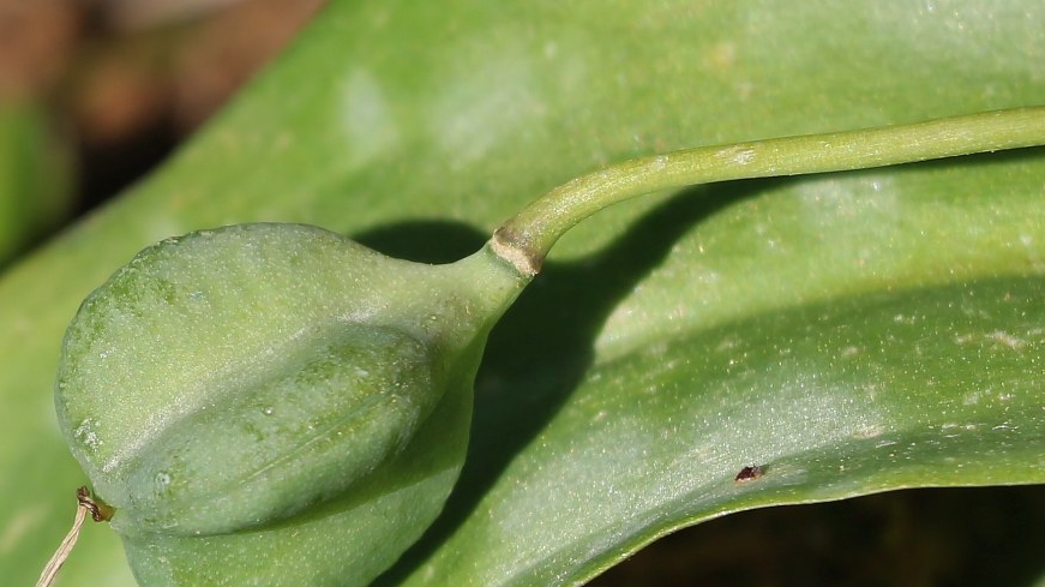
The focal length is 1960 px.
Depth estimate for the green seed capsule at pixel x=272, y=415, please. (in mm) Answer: It's roughly 63 mm from the lens.
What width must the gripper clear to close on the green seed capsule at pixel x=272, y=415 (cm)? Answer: I'd say 1.3 cm.
